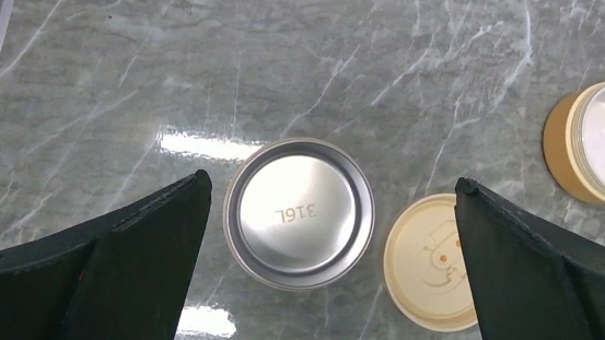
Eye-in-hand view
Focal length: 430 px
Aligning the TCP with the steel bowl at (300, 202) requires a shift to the left.
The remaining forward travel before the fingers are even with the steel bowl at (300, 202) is 103 mm.
